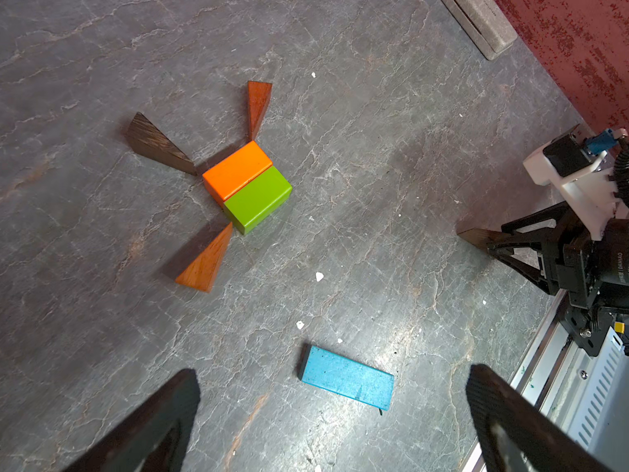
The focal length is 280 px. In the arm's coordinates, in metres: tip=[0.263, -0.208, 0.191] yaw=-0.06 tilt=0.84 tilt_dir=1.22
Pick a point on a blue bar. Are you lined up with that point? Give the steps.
Blue bar: pixel (332, 373)
Where the gripper would land if lowered vertically: (274, 345)
Error right in the picture ≈ 0.052 m
Error up in the picture ≈ -0.023 m
Picture right, in the arm's axes = (cos(yaw), sin(yaw)) = (cos(-0.06), sin(-0.06)) = (0.998, -0.060)
Picture up, in the arm's axes = (-sin(yaw), cos(yaw)) = (0.060, 0.998)
Move = error right × picture right + error up × picture up = 0.052 × (0.998, -0.060) + (-0.023) × (0.060, 0.998) = (0.051, -0.026) m
Target = tip + move = (0.263, -0.208) + (0.051, -0.026) = (0.314, -0.234) m
Length of the move = √(0.051² + (-0.026)²) = 0.057 m
Lined up (within 0.02 m)? 0.057 ≥ 0.02, so no
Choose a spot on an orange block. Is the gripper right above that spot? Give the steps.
Orange block: pixel (228, 176)
Where the gripper would land if lowered vertically: (274, 345)
Error right in the picture ≈ -0.055 m
Error up in the picture ≈ 0.139 m
Picture right, in the arm's axes = (cos(yaw), sin(yaw)) = (cos(-0.06), sin(-0.06)) = (0.998, -0.060)
Picture up, in the arm's axes = (-sin(yaw), cos(yaw)) = (0.060, 0.998)
Move = error right × picture right + error up × picture up = -0.055 × (0.998, -0.060) + 0.139 × (0.060, 0.998) = (-0.047, 0.142) m
Target = tip + move = (0.263, -0.208) + (-0.047, 0.142) = (0.216, -0.066) m
Length of the move = √((-0.047)² + 0.142²) = 0.150 m
Lined up (within 0.02 m)? 0.150 ≥ 0.02, so no
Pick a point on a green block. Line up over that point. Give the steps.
Green block: pixel (250, 206)
Where the gripper would land if lowered vertically: (274, 345)
Error right in the picture ≈ -0.034 m
Error up in the picture ≈ 0.114 m
Picture right, in the arm's axes = (cos(yaw), sin(yaw)) = (cos(-0.06), sin(-0.06)) = (0.998, -0.060)
Picture up, in the arm's axes = (-sin(yaw), cos(yaw)) = (0.060, 0.998)
Move = error right × picture right + error up × picture up = -0.034 × (0.998, -0.060) + 0.114 × (0.060, 0.998) = (-0.027, 0.116) m
Target = tip + move = (0.263, -0.208) + (-0.027, 0.116) = (0.236, -0.092) m
Length of the move = √((-0.027)² + 0.116²) = 0.119 m
Lined up to begin with (within 0.02 m)? 0.119 ≥ 0.02, so no
